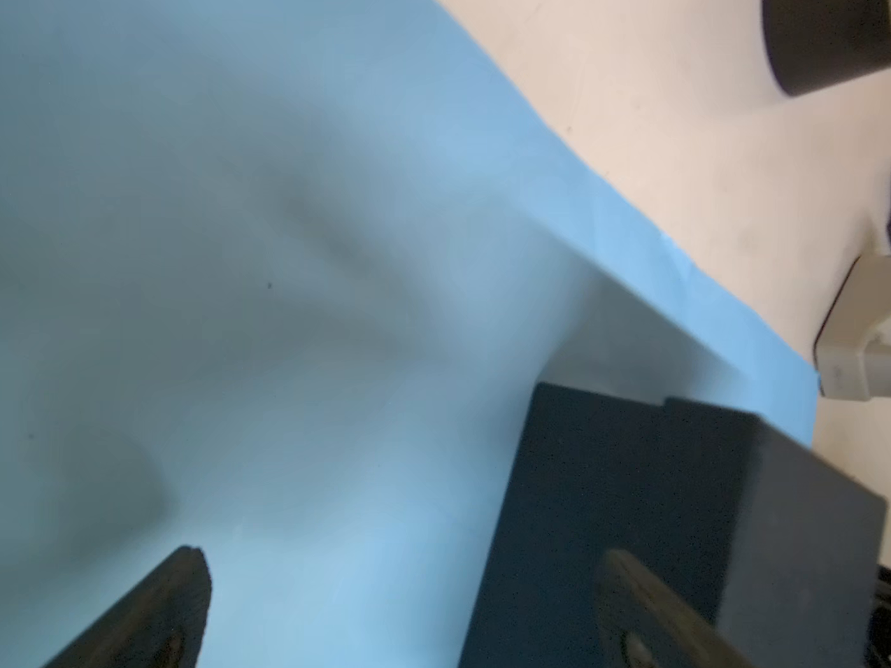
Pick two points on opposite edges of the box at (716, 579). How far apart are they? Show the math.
True size: about 14.5 cm
Edges: (491, 547), (872, 601)
Size in pixels = sqrt((872 - 491)^2 + (601 - 547)^2) = 385 px
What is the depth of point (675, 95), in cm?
20.8
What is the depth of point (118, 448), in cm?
10.3
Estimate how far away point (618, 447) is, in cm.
13.6
